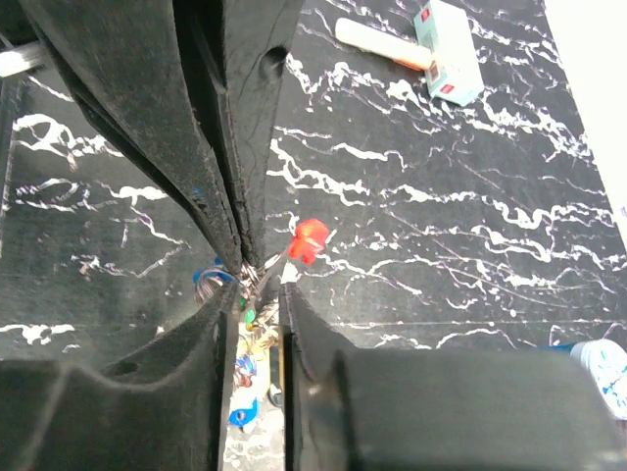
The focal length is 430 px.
> How big is the depth gap between the point at (480, 250) and the point at (168, 87)?
~0.366 m
> Range to the point at (325, 298)?
~0.340 m
> Order the point at (183, 183) and the point at (190, 63) by distance to the camera: which is closest?
the point at (190, 63)
> From where the camera is, is the point at (578, 73) the more distant one compared to the point at (48, 111)?
yes
> I want to know how far the point at (183, 183) is from the point at (190, 63).
~0.032 m
